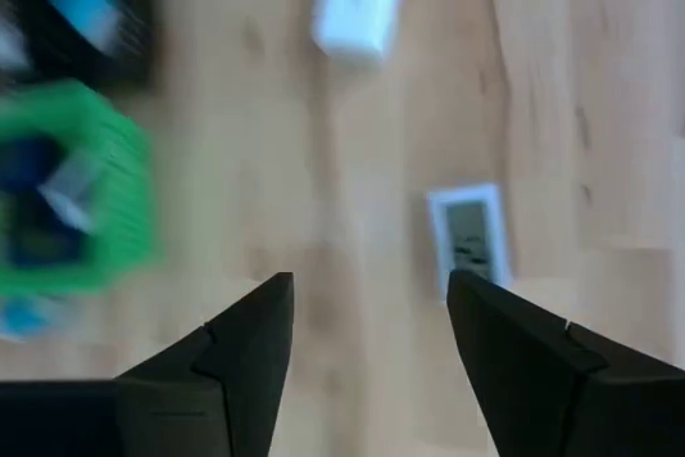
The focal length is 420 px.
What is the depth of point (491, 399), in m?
0.084
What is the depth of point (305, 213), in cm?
26.0
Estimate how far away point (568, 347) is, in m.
0.066
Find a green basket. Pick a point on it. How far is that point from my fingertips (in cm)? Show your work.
Where the fingertips would meet: pixel (382, 294), depth: about 10.9 cm
Green basket: pixel (59, 109), depth: about 24.3 cm
Ahead = object depth - fingertip depth = 24.3 - 10.9 = 13.4 cm
Right of the fingertips: about -17.5 cm
Down from the fingertips: about -8.5 cm
Straight-line distance = sqrt(ahead^2 + right^2 + down^2) = sqrt(13.4^2 + (-17.5)^2 + (-8.5)^2) = 23.6 cm
